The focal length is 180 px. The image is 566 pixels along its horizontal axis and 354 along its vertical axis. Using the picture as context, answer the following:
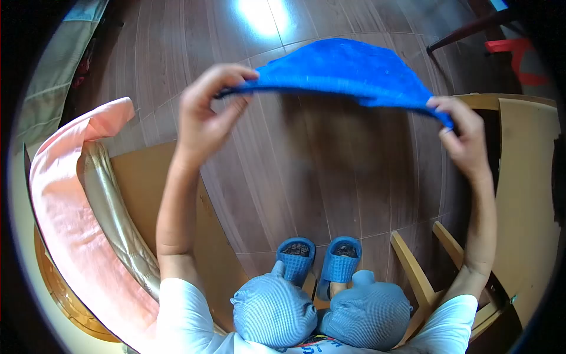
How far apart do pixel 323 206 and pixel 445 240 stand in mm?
419

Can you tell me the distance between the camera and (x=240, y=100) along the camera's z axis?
179 millimetres

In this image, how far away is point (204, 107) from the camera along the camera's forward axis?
0.507ft

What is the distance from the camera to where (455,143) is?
16.1 centimetres

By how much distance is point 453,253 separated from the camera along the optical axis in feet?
1.069

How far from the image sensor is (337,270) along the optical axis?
486 mm

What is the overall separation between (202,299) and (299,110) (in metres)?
0.458

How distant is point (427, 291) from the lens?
0.248 m

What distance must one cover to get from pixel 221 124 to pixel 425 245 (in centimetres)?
70.5

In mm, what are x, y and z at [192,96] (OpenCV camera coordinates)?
(-96, -83, 147)

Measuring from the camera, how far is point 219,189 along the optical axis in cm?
53.5

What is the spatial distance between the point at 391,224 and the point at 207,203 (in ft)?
1.904

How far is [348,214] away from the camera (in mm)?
500

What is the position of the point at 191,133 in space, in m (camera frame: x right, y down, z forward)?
(-0.103, -0.049, 0.165)

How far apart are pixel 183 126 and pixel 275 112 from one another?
317 millimetres

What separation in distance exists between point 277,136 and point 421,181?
0.441 metres

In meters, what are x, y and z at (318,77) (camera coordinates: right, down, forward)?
(0.037, -0.131, 0.204)

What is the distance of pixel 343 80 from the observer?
0.202m
